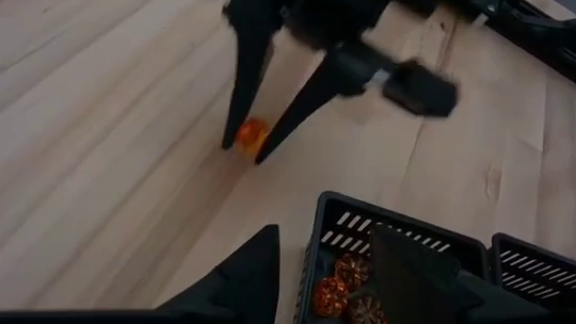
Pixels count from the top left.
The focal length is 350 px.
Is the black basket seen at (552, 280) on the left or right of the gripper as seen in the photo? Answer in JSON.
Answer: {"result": "right"}
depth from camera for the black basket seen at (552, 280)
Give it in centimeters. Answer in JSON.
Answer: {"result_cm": 24.6}
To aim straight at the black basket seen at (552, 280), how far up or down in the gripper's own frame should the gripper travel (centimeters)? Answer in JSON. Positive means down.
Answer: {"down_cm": 9.6}
